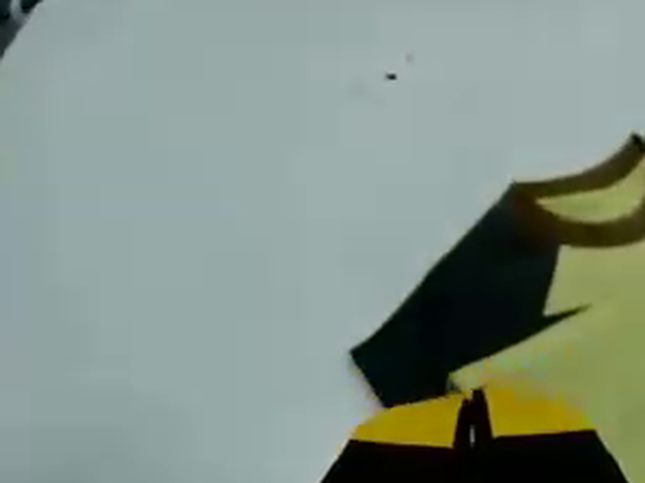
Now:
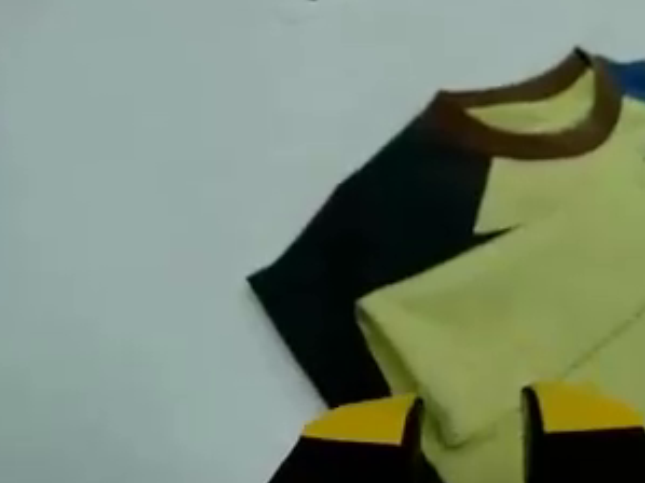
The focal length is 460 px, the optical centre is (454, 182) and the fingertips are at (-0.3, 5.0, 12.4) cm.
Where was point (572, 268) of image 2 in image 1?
[626, 345]
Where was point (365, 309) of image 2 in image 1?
[455, 382]
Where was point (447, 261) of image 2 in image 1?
[524, 340]
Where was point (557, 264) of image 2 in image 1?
[614, 342]
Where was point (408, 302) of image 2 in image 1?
[493, 378]
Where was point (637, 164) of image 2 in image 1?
out of view
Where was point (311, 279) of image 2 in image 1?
[407, 354]
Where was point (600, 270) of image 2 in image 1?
out of view
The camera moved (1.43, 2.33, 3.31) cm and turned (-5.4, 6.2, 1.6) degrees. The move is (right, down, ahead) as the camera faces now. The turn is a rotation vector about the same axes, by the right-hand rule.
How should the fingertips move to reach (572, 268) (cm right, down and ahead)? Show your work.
Same point in image 1: (626, 345)
Lens distortion: too large to triangulate
Depth ≈ 19.3 cm
Right of the camera ≈ 5.2 cm
Down from the camera ≈ 3.8 cm
Offset = (right, down, depth) − fingertips = (5.2, 3.8, 19.3) − (-0.3, 5.0, 12.4) = (5.5, -1.2, 6.9) cm
Between the fingers? no
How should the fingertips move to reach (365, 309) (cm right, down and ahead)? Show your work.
Same point in image 1: (455, 382)
Lens distortion: too large to triangulate
Depth ≈ 15.6 cm
Right of the camera ≈ -3.1 cm
Down from the camera ≈ 4.5 cm
Offset = (right, down, depth) − fingertips = (-3.1, 4.5, 15.6) − (-0.3, 5.0, 12.4) = (-2.8, -0.5, 3.2) cm
Between the fingers? no
